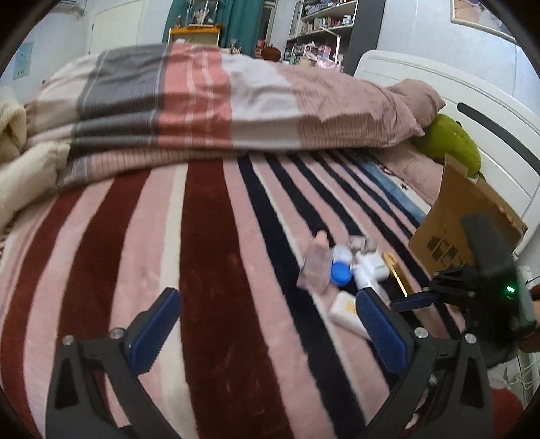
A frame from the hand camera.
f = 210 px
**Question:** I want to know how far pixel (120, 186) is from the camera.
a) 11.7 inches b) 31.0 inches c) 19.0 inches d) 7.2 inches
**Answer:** a

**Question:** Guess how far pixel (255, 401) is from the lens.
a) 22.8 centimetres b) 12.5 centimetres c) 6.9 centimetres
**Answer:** b

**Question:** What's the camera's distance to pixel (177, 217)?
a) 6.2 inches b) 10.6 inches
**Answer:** b

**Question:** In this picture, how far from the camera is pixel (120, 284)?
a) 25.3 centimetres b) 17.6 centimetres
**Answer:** b

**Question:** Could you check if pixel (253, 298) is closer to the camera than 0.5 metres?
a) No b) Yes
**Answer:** b

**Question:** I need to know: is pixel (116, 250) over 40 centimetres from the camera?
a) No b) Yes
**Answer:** a

